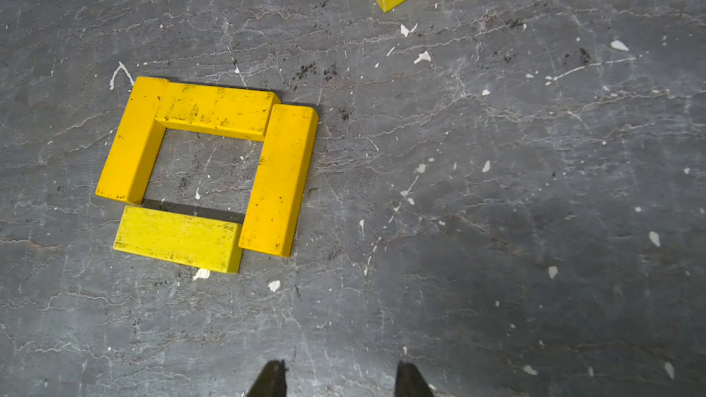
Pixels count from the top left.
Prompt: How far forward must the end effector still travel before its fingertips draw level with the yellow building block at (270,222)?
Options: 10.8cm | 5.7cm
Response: 10.8cm

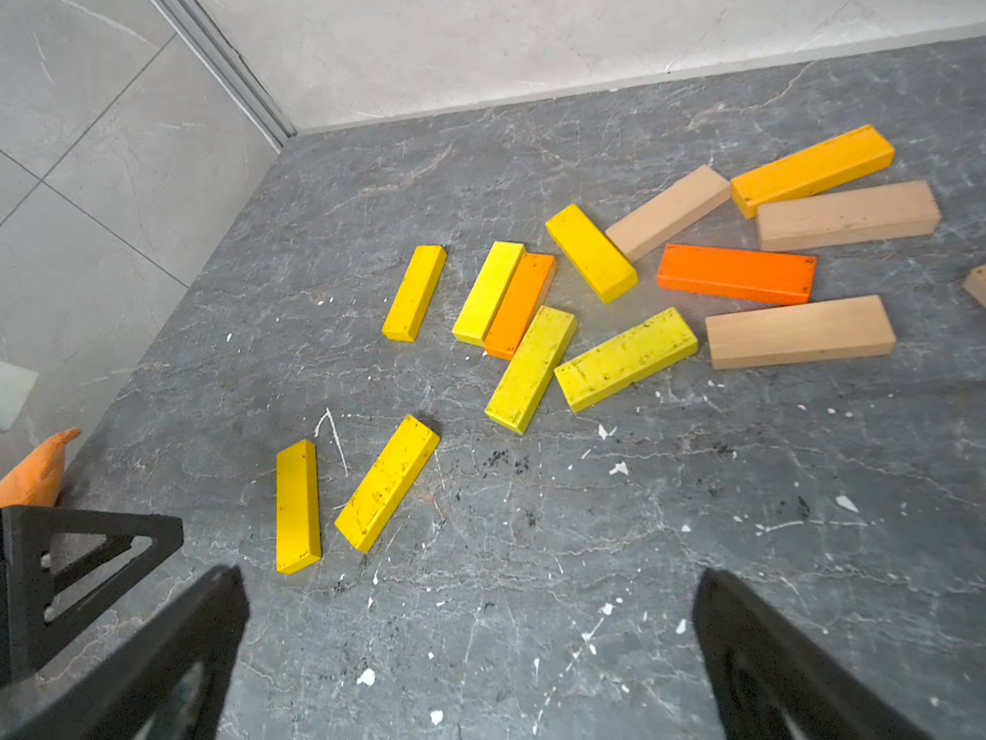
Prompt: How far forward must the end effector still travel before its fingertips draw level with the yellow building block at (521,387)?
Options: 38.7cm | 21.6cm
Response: 21.6cm

